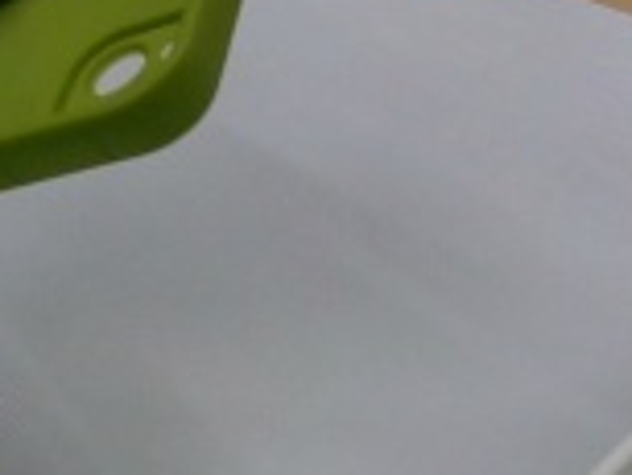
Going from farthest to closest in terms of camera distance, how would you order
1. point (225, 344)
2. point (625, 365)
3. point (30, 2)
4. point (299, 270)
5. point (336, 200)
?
1. point (336, 200)
2. point (299, 270)
3. point (225, 344)
4. point (625, 365)
5. point (30, 2)

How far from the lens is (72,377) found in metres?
0.317

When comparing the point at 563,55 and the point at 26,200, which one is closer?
the point at 26,200

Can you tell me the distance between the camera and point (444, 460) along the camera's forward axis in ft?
0.901

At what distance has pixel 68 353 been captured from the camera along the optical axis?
32.6cm

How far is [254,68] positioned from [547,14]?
169mm

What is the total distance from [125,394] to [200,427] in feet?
0.102

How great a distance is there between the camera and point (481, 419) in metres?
0.285

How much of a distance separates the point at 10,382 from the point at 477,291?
0.553 ft

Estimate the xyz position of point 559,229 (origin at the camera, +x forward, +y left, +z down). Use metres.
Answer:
(0.354, -0.096, -0.004)

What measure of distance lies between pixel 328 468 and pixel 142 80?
154 mm

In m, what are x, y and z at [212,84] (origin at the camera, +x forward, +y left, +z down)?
(0.166, 0.019, -0.029)

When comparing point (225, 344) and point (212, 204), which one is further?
point (212, 204)

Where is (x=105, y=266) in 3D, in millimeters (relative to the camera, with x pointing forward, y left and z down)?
(363, 84, 11)

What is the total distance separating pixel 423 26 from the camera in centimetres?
50.1

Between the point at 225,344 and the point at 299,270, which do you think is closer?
the point at 225,344

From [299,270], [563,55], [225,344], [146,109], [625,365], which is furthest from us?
[563,55]

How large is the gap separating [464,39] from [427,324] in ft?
0.720

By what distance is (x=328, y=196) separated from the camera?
0.385 metres

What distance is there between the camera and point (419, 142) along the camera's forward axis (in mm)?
410

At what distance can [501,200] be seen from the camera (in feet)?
1.218

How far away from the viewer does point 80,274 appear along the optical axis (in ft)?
1.180

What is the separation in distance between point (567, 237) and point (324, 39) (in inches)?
8.27
